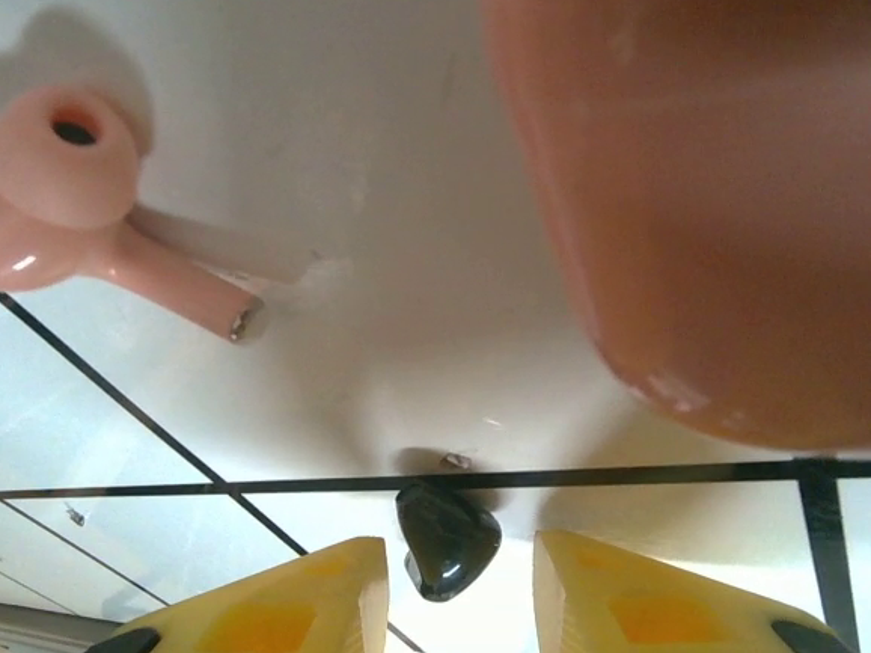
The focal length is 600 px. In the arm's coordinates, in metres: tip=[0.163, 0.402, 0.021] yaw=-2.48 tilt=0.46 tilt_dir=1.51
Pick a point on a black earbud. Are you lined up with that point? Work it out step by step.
Black earbud: at (446, 539)
Where the gripper would land: (458, 565)
Error right in the image ≈ -0.002 m
Error up in the image ≈ 0.009 m
Image right, in the arm's axes = (cos(yaw), sin(yaw)) = (cos(-2.48), sin(-2.48)) = (-0.789, -0.614)
Image up, in the arm's axes = (-sin(yaw), cos(yaw)) = (0.614, -0.789)
Move = error right × image right + error up × image up = -0.002 × (-0.789, -0.614) + 0.009 × (0.614, -0.789) = (0.007, -0.006) m
New position = tip + move = (0.163, 0.402) + (0.007, -0.006) = (0.170, 0.396) m
Distance to move = √(0.007² + (-0.006)²) = 0.009 m
Lined up (within 0.02 m)? 0.009 < 0.02, so yes
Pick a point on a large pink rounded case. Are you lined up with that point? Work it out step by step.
Large pink rounded case: at (718, 204)
Where the gripper would land: (458, 565)
Error right in the image ≈ 0.020 m
Error up in the image ≈ 0.064 m
Image right, in the arm's axes = (cos(yaw), sin(yaw)) = (cos(-2.48), sin(-2.48)) = (-0.789, -0.614)
Image up, in the arm's axes = (-sin(yaw), cos(yaw)) = (0.614, -0.789)
Move = error right × image right + error up × image up = 0.020 × (-0.789, -0.614) + 0.064 × (0.614, -0.789) = (0.024, -0.063) m
New position = tip + move = (0.163, 0.402) + (0.024, -0.063) = (0.187, 0.339) m
Distance to move = √(0.024² + (-0.063)²) = 0.067 m
Lined up (within 0.02 m)? 0.067 ≥ 0.02, so no
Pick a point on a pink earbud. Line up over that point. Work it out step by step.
Pink earbud: at (77, 189)
Where the gripper would land: (458, 565)
Error right in the image ≈ -0.034 m
Error up in the image ≈ 0.063 m
Image right, in the arm's axes = (cos(yaw), sin(yaw)) = (cos(-2.48), sin(-2.48)) = (-0.789, -0.614)
Image up, in the arm's axes = (-sin(yaw), cos(yaw)) = (0.614, -0.789)
Move = error right × image right + error up × image up = -0.034 × (-0.789, -0.614) + 0.063 × (0.614, -0.789) = (0.066, -0.029) m
New position = tip + move = (0.163, 0.402) + (0.066, -0.029) = (0.229, 0.373) m
Distance to move = √(0.066² + (-0.029)²) = 0.072 m
Lined up before moving (within 0.02 m)? 0.072 ≥ 0.02, so no
